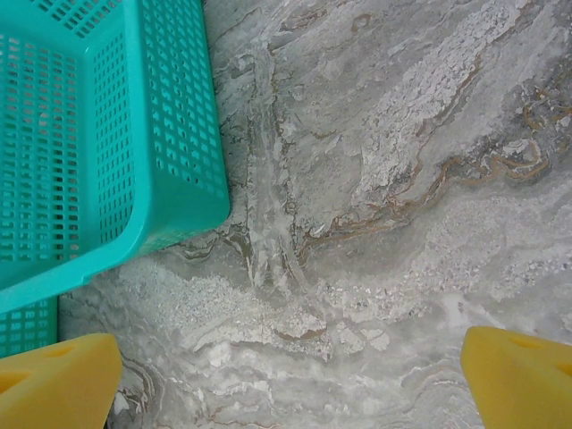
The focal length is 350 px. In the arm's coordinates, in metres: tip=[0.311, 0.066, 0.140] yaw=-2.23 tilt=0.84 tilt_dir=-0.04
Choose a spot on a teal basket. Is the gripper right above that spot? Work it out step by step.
Teal basket: at (112, 164)
Where the gripper would land: (412, 315)
Gap right in the image ~ -0.295 m
Gap up in the image ~ 0.149 m
Image right, in the arm's axes = (cos(yaw), sin(yaw)) = (cos(-2.23), sin(-2.23)) = (-0.612, -0.790)
Image up, in the arm's axes = (-sin(yaw), cos(yaw)) = (0.790, -0.612)
Move = gap right * image right + gap up * image up = -0.295 * (-0.612, -0.790) + 0.149 * (0.790, -0.612) = (0.298, 0.142) m
New position = tip + move = (0.311, 0.066) + (0.298, 0.142) = (0.609, 0.208) m
Distance to move = sqrt(0.298**2 + 0.142**2) = 0.330 m
Lined up (within 0.02 m)? 0.330 >= 0.02, so no
